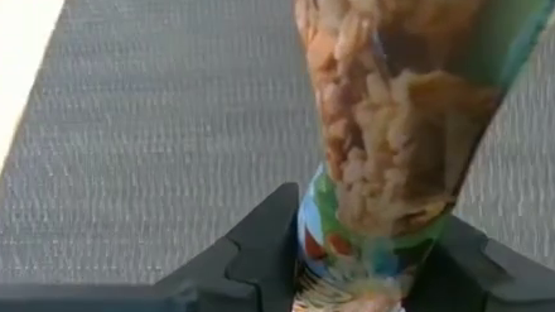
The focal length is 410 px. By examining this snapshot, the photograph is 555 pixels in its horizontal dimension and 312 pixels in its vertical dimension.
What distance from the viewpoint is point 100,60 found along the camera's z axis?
0.302 metres

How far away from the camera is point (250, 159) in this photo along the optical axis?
0.249m

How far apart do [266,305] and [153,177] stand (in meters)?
0.199

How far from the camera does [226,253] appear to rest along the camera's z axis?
0.231 feet

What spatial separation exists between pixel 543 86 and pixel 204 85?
21.6 cm

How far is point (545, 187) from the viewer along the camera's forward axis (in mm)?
216

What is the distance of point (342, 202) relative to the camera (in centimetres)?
6.8

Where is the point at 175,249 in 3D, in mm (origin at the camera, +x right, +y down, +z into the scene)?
(-56, 51, 233)

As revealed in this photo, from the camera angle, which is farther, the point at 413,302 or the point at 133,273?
the point at 133,273

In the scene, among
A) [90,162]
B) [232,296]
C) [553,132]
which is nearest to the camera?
[232,296]

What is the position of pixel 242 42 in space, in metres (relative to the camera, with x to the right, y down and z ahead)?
(-0.024, -0.080, 0.289)

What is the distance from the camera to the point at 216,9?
1.007 feet

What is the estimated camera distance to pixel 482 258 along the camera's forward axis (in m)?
0.066

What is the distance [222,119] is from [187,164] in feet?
0.119

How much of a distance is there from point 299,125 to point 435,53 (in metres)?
0.207

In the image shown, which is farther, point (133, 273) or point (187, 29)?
point (187, 29)

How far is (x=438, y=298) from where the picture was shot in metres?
0.075

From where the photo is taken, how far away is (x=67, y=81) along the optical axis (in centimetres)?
29.8

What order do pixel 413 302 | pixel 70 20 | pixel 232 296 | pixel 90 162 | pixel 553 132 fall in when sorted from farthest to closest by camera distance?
pixel 70 20, pixel 90 162, pixel 553 132, pixel 413 302, pixel 232 296

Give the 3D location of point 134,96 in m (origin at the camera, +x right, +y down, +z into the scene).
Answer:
(-0.096, -0.040, 0.283)

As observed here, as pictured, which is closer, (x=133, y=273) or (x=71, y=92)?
(x=133, y=273)

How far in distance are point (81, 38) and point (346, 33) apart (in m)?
0.314
